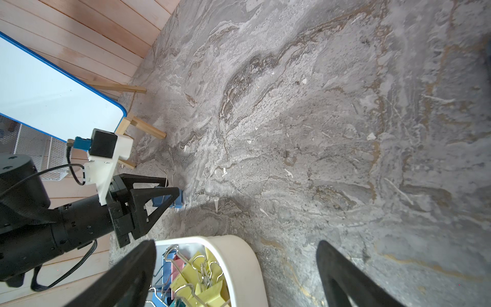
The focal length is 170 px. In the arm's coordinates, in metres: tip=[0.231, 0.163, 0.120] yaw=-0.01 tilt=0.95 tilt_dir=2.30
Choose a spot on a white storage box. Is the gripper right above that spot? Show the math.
White storage box: pixel (239, 255)
Where the gripper would land: (236, 249)
Gap right in the picture ≈ -0.062 m
Gap up in the picture ≈ -0.036 m
Picture right, in the arm's axes = (cos(yaw), sin(yaw)) = (cos(-0.01), sin(-0.01)) = (1.000, -0.010)
Picture up, in the arm's axes = (-sin(yaw), cos(yaw)) = (0.010, 1.000)
Move = gap right × picture right + gap up × picture up = -0.062 × (1.000, -0.010) + (-0.036) × (0.010, 1.000) = (-0.062, -0.035) m
Goal = tip + move = (0.231, 0.163) + (-0.062, -0.035) = (0.169, 0.128) m
Length of the move = √((-0.062)² + (-0.035)²) = 0.071 m
Lined up (within 0.02 m)? 0.071 ≥ 0.02, so no
